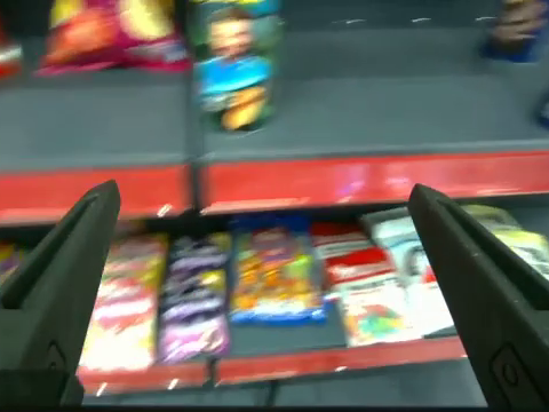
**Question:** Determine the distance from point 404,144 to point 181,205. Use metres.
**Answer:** 0.202

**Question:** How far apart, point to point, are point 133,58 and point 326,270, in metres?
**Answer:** 0.481

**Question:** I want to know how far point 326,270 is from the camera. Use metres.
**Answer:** 0.698

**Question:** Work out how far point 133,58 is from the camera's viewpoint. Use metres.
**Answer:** 0.414

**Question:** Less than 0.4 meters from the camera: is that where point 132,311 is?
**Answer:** No.

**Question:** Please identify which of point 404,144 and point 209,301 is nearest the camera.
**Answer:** point 404,144

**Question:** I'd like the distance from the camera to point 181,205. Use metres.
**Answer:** 0.319

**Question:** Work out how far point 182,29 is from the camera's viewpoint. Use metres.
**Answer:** 0.449

